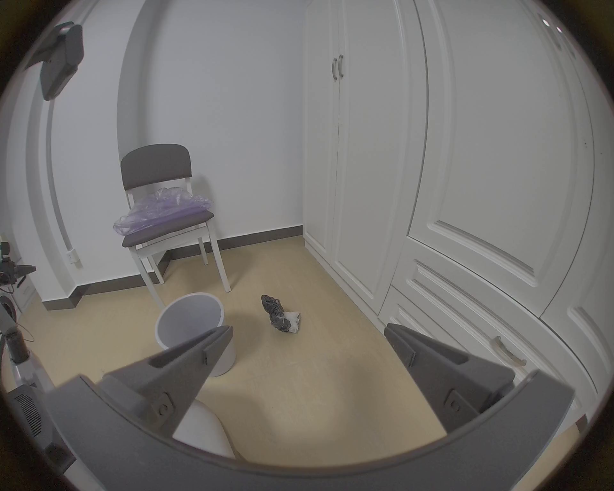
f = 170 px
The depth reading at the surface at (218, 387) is 16.4 in.
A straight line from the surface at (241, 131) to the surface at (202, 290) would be 40.9 in long.
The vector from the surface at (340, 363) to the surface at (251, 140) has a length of 52.8 in.
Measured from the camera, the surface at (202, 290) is 32.7 in away.
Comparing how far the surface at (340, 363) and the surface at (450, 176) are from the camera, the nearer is the surface at (450, 176).
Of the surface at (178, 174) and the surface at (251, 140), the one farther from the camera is the surface at (251, 140).
